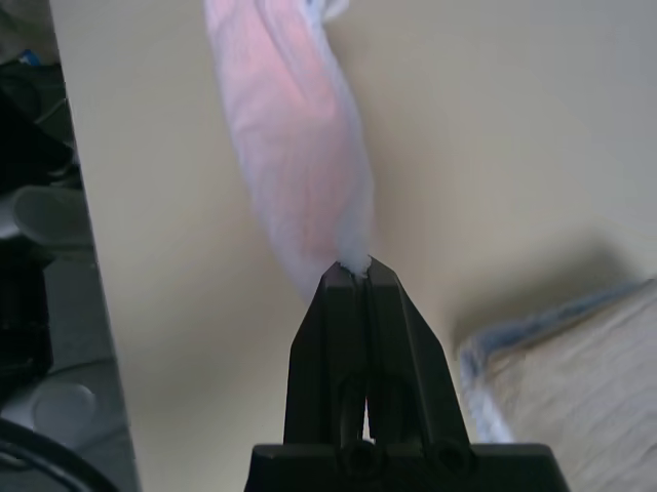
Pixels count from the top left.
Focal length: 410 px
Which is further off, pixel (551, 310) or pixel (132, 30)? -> Pixel (132, 30).
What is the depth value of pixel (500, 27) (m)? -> 0.369 meters.
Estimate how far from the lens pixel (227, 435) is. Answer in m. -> 0.309 meters.
